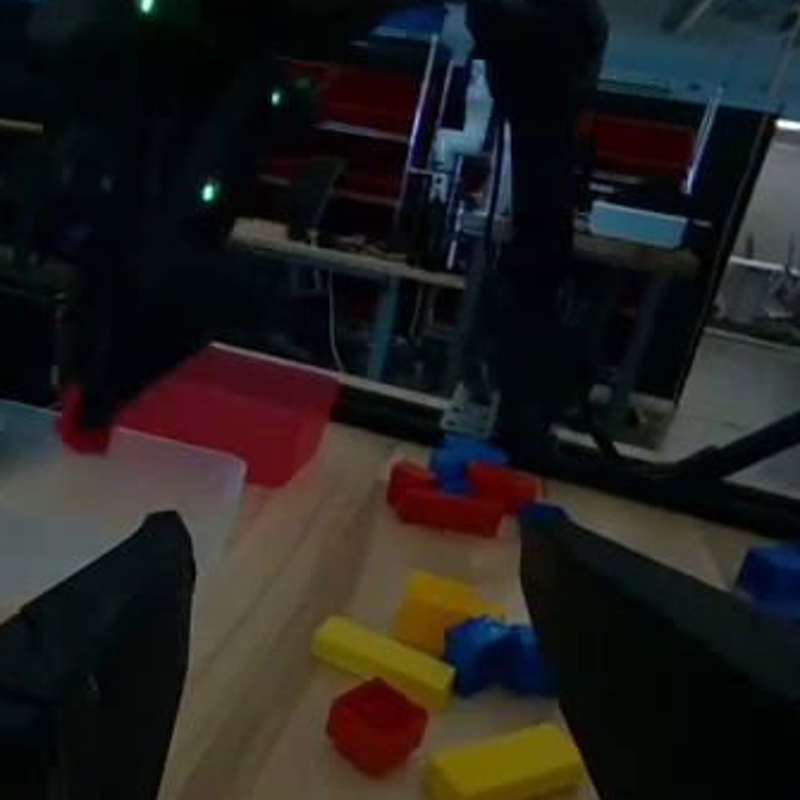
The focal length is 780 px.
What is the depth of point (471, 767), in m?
0.33
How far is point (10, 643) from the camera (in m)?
0.07
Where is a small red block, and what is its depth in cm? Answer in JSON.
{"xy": [411, 476], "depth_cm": 60.3}
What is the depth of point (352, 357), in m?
3.15
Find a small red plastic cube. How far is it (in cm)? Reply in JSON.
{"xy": [87, 440], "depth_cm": 40.6}
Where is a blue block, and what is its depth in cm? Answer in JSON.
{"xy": [478, 641], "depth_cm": 39.9}
